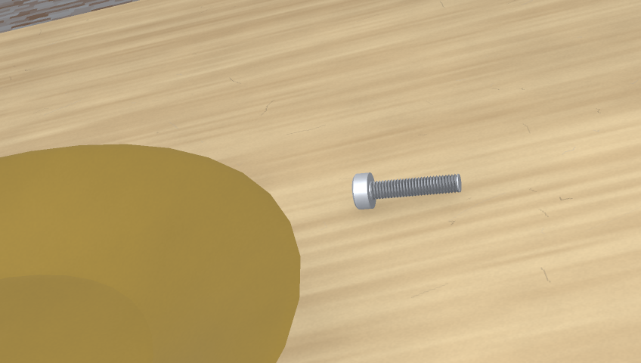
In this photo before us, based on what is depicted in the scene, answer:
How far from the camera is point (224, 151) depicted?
356mm

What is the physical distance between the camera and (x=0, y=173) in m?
0.333

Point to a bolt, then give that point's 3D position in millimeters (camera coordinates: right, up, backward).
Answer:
[400,187], at (21, -2, -303)

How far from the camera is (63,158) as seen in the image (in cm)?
33.0

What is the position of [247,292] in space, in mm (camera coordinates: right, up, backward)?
(-16, -25, -260)

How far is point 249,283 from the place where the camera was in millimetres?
262

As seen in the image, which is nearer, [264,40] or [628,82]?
[628,82]

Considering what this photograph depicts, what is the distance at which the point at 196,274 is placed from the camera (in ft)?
0.920

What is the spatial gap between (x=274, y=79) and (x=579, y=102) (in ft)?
0.354

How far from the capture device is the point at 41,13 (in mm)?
2453

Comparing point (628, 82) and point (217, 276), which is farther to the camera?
point (628, 82)

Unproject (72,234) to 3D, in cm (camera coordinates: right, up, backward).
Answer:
(-6.6, -1.4, -31.4)

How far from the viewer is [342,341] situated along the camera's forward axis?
0.263 m

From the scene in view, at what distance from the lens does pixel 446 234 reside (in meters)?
0.290

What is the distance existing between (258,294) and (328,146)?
9.6 centimetres

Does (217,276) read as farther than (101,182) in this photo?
No

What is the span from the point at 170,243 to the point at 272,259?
42 millimetres

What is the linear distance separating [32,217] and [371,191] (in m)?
0.094
